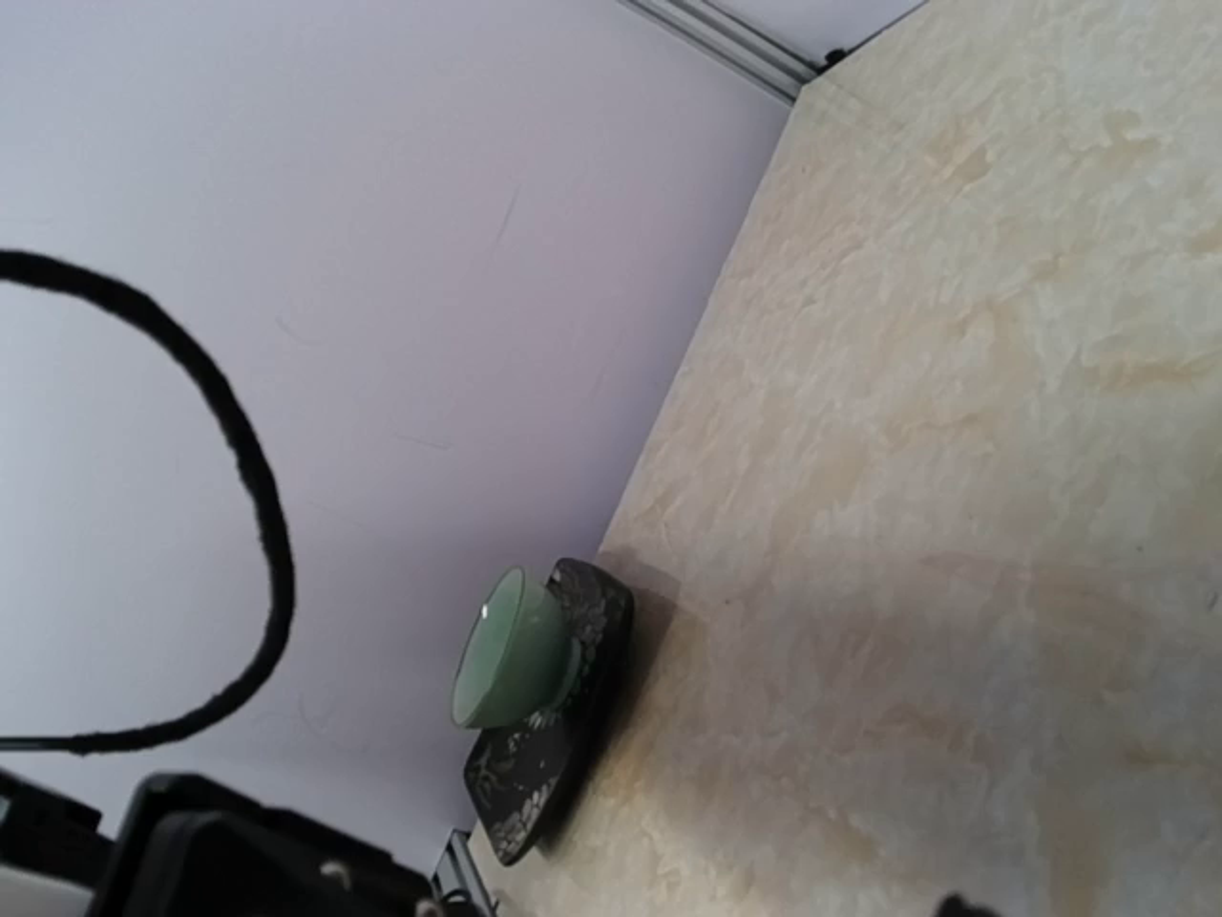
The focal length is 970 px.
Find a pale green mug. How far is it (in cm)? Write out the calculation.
Location: (520, 663)
Edges: (500, 725), (545, 589)
Size in the image = √((545 − 500)² + (725 − 589)²) = 143 px
Physical size ≈ 9.6 cm
Distance from the camera = focal length × physical size ÷ size in the image = 970 × 9.6 ÷ 143 = 65.1 cm
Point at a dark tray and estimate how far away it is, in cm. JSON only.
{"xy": [524, 772], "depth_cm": 66.1}
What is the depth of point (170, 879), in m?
0.13
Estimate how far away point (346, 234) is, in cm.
75.5
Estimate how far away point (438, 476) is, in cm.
78.2
